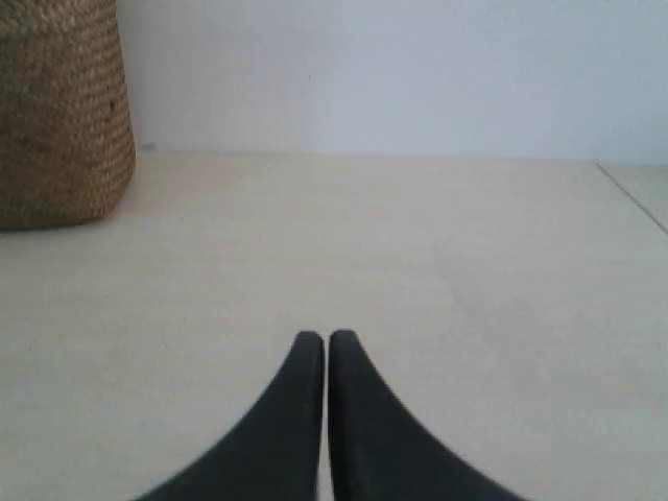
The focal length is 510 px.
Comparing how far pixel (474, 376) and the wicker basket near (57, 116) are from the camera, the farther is the wicker basket near (57, 116).
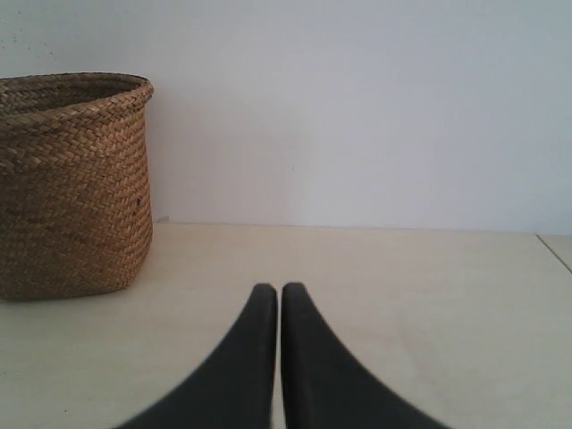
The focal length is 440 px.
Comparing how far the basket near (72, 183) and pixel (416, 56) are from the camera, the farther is pixel (416, 56).
